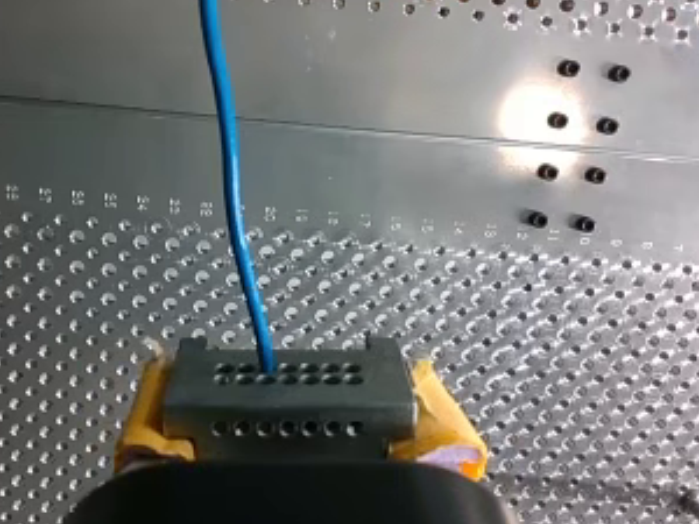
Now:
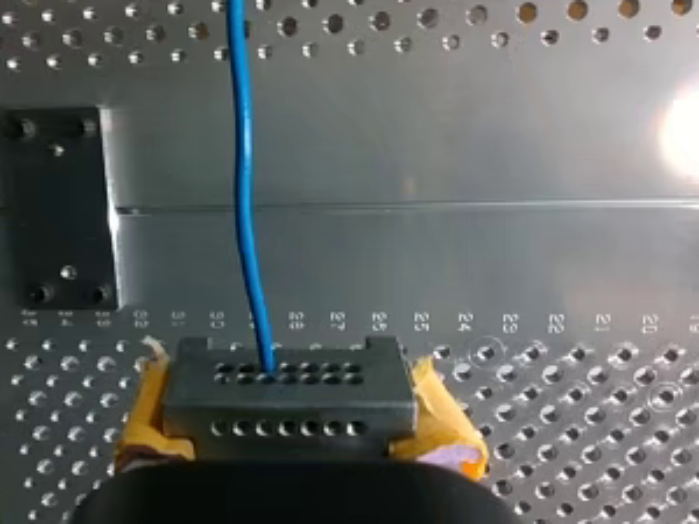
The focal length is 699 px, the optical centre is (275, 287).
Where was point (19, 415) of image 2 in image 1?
out of view
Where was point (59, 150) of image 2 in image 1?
out of view
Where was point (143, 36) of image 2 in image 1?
out of view
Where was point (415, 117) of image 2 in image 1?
[103, 35]
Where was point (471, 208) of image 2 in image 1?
[146, 112]
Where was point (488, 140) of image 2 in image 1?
[157, 60]
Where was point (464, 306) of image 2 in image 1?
[142, 188]
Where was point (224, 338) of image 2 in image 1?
out of view
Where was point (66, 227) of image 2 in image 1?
out of view
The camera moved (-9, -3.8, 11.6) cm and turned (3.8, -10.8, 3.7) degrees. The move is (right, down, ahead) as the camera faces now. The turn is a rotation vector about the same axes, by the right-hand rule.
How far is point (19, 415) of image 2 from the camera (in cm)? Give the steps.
Same point in image 1: out of view, so can't triangulate
Estimated depth: about 38.1 cm
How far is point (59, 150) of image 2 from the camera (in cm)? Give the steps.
Same point in image 1: out of view, so can't triangulate
Estimated depth: about 33.5 cm
